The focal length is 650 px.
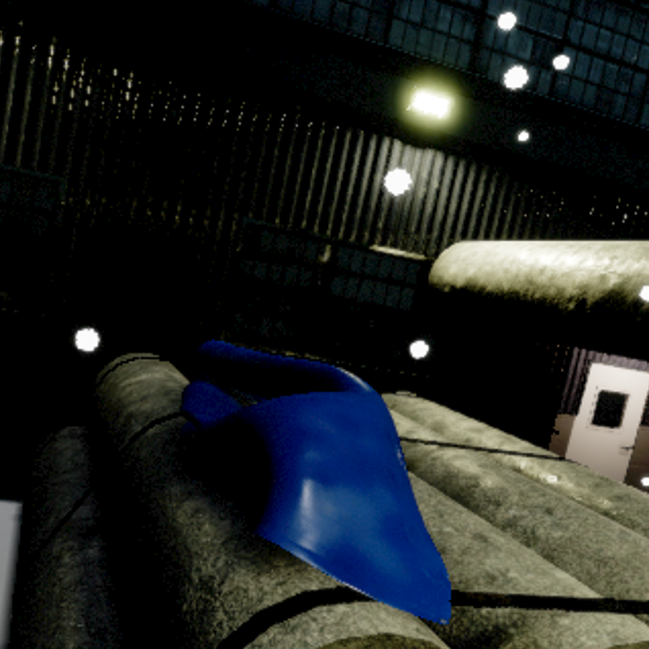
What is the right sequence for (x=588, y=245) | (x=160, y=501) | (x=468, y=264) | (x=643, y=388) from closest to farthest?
1. (x=160, y=501)
2. (x=588, y=245)
3. (x=468, y=264)
4. (x=643, y=388)

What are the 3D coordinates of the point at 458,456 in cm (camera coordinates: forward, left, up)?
(523, -100, -103)

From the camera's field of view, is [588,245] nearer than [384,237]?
Yes

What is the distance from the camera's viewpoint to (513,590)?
9.38ft

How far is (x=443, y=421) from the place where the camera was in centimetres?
713

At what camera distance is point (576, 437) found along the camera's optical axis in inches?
496

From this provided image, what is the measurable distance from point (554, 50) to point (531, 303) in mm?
4004

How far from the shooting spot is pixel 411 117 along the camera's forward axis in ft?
26.9

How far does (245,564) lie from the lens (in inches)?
99.4

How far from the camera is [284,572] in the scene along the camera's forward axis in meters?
2.42

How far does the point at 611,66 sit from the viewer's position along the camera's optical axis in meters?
9.44

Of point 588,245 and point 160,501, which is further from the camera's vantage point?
point 588,245

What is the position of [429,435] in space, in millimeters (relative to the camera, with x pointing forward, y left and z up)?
(5758, -859, -969)

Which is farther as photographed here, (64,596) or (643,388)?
(643,388)

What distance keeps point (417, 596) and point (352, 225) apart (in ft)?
20.1

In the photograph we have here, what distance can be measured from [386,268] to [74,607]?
595cm

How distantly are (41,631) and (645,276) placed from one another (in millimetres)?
5223

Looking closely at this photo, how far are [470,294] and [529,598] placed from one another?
5.47m

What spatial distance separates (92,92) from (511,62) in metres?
5.26

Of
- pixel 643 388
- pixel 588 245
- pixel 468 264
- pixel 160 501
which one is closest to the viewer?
pixel 160 501

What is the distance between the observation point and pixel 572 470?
5.67 m

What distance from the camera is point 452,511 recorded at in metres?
3.63

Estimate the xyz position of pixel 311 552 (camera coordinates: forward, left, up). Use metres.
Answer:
(2.39, 0.06, -0.84)
